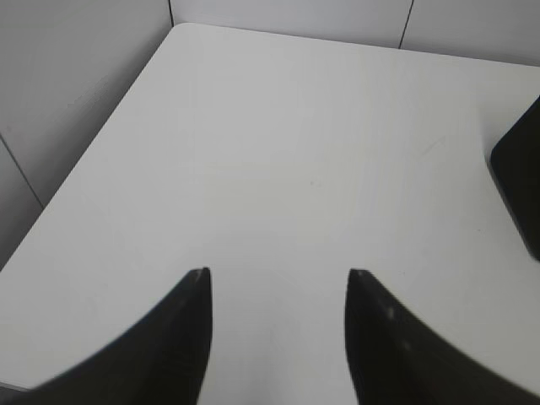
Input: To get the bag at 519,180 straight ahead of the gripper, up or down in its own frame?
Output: down
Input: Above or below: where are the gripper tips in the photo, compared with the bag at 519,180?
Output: below
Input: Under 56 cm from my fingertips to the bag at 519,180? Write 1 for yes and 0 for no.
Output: 1
